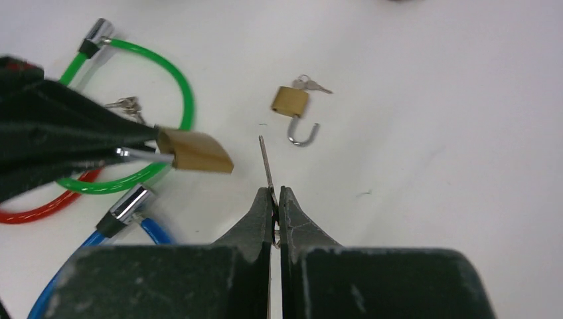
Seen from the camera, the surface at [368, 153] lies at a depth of 0.305 m.
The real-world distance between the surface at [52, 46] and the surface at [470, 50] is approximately 0.582 m.
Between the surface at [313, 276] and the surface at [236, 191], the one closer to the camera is the surface at [313, 276].
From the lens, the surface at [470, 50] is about 0.349 m away.
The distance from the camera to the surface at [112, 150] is 0.196 m.
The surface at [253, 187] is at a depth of 0.302 m.
